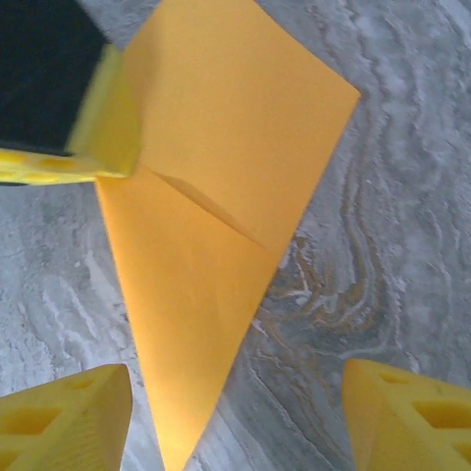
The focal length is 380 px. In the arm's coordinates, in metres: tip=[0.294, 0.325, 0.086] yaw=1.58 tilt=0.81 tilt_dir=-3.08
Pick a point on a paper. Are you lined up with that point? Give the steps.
Paper: pixel (245, 113)
Spot straight below the gripper: (247, 381)
Offset right in the image: about 0.003 m
Offset up in the image: about 0.119 m
Image right, in the arm's axes = (cos(yaw), sin(yaw)) = (cos(1.58), sin(1.58)) = (-0.009, 1.000)
Image up, in the arm's axes = (-sin(yaw), cos(yaw)) = (-1.000, -0.009)
Move = offset right * image right + offset up * image up = 0.003 * (-0.009, 1.000) + 0.119 * (-1.000, -0.009) = (-0.119, 0.002) m
New position = tip + move = (0.294, 0.325) + (-0.119, 0.002) = (0.175, 0.327) m
Distance to move = sqrt((-0.119)^2 + 0.002^2) = 0.119 m
Lined up (within 0.02 m)? 0.119 >= 0.02, so no
